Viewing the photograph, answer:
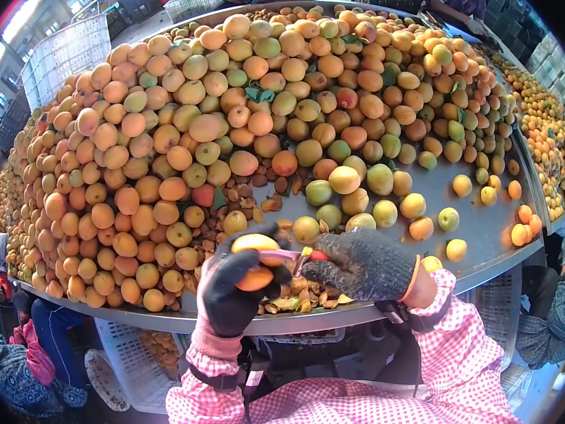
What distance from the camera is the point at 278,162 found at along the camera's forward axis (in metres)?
0.370

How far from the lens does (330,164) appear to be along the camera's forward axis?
0.362 metres

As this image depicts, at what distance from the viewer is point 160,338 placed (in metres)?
0.607

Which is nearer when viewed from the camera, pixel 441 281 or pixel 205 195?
pixel 441 281

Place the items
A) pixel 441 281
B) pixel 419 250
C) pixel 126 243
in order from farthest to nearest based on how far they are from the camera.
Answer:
pixel 419 250
pixel 126 243
pixel 441 281

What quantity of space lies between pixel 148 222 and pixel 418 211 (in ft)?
1.525

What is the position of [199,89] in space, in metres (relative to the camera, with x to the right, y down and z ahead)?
(-0.146, -0.218, 0.321)

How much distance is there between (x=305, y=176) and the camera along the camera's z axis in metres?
0.392

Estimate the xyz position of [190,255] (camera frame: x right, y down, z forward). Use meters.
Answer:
(-0.152, 0.072, 0.331)

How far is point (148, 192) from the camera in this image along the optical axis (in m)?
0.327

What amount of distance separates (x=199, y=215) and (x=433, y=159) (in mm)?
475

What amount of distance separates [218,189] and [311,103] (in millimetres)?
227

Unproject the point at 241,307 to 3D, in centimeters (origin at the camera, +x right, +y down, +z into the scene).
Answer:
(-4.3, 10.1, 21.3)

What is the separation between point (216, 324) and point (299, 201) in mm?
255

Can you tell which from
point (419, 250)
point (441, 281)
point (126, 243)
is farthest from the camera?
point (419, 250)

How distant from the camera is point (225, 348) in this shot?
0.207 metres

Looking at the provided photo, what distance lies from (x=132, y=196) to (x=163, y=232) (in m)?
0.087

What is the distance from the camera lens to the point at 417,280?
187mm

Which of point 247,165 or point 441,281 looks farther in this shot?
point 247,165

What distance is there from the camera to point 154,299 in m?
0.307

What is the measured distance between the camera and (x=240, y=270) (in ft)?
0.641

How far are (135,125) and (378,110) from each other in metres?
0.430

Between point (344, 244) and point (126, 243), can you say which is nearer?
point (344, 244)
